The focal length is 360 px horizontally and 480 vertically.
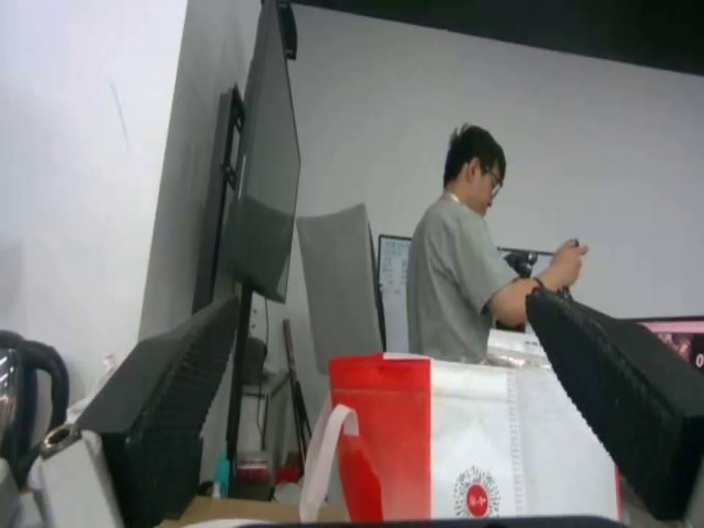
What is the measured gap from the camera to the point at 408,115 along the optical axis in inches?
128.07

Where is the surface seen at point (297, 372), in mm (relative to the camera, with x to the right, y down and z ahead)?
(-467, 673, 2945)

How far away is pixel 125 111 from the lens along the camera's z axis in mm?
889

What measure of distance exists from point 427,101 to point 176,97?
273.0 cm

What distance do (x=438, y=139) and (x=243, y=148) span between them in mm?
2666

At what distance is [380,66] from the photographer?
3293 mm

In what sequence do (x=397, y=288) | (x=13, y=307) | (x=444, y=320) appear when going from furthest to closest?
(x=397, y=288), (x=444, y=320), (x=13, y=307)

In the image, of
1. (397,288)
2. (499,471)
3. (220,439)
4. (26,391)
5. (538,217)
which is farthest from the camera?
(538,217)

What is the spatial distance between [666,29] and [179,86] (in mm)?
4319

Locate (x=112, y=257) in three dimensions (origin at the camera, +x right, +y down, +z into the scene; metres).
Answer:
(-0.581, -0.013, 0.849)

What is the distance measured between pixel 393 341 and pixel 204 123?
1996mm

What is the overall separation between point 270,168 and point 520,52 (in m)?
3.125

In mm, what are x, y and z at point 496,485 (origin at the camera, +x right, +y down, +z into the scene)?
(137, 160, 339)

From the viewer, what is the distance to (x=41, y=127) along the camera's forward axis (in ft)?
2.849

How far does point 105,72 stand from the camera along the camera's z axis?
0.896 meters

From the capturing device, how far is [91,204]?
858 mm

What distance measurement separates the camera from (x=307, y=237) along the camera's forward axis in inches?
75.62

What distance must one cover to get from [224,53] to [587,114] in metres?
3.352

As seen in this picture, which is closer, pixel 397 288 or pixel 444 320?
pixel 444 320

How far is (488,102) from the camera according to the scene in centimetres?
326.5

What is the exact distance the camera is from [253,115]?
904 mm

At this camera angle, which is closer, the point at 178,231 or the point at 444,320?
the point at 178,231

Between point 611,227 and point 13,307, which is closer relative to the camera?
point 13,307
